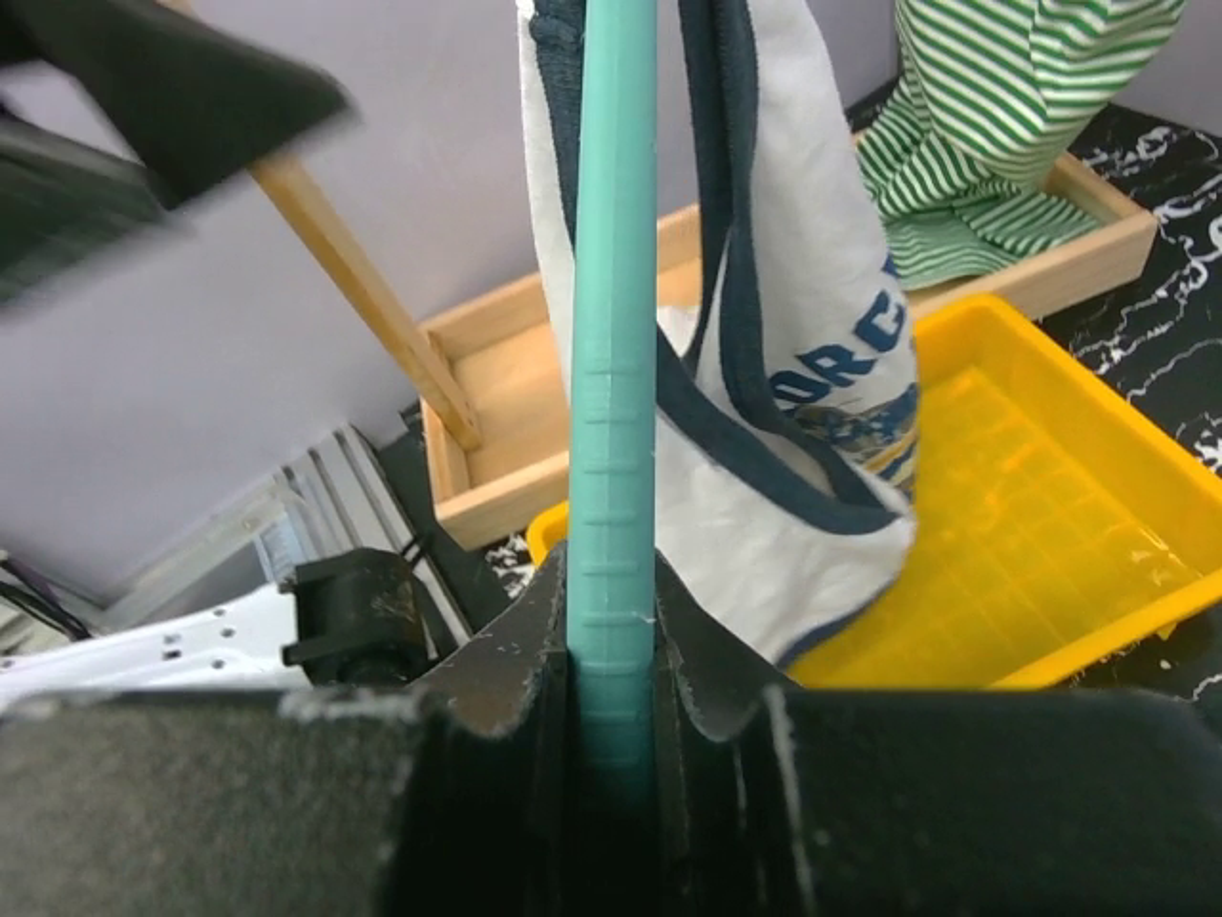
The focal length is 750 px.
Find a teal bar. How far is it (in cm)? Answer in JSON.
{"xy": [617, 186], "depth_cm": 10.0}
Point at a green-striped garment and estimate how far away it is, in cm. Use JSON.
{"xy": [1003, 81], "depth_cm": 47.6}
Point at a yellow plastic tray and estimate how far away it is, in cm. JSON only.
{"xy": [1072, 530], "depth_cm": 47.3}
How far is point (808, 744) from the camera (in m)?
0.033
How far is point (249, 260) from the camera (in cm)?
60.3
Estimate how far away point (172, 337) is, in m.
0.607
